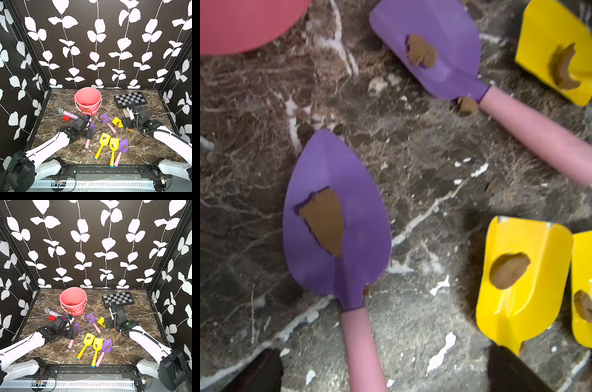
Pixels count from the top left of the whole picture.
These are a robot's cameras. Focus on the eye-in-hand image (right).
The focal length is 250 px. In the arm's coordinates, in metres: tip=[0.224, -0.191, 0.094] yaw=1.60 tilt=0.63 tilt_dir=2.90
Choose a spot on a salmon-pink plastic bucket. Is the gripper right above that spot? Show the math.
Salmon-pink plastic bucket: pixel (204, 23)
Spot straight below the gripper: (360, 314)
Gap right in the picture ≈ -0.094 m
Gap up in the picture ≈ 0.159 m
Picture right, in the arm's axes = (cos(yaw), sin(yaw)) = (cos(1.60), sin(1.60)) = (-0.029, 1.000)
Picture up, in the arm's axes = (-sin(yaw), cos(yaw)) = (-1.000, -0.029)
Move = gap right * picture right + gap up * picture up = -0.094 * (-0.029, 1.000) + 0.159 * (-1.000, -0.029) = (-0.156, -0.099) m
Goal = tip + move = (0.224, -0.191) + (-0.156, -0.099) = (0.068, -0.290) m
Distance to move = sqrt((-0.156)^2 + (-0.099)^2) = 0.185 m
Lined up (within 0.02 m)? 0.185 >= 0.02, so no
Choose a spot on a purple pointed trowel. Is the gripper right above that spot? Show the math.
Purple pointed trowel: pixel (366, 239)
Spot straight below the gripper: (360, 314)
Gap right in the picture ≈ 0.004 m
Gap up in the picture ≈ 0.046 m
Picture right, in the arm's axes = (cos(yaw), sin(yaw)) = (cos(1.60), sin(1.60)) = (-0.029, 1.000)
Picture up, in the arm's axes = (-sin(yaw), cos(yaw)) = (-1.000, -0.029)
Move = gap right * picture right + gap up * picture up = 0.004 * (-0.029, 1.000) + 0.046 * (-1.000, -0.029) = (-0.046, 0.003) m
Goal = tip + move = (0.224, -0.191) + (-0.046, 0.003) = (0.178, -0.188) m
Distance to move = sqrt((-0.046)^2 + 0.003^2) = 0.046 m
Lined up (within 0.02 m)? 0.046 >= 0.02, so no
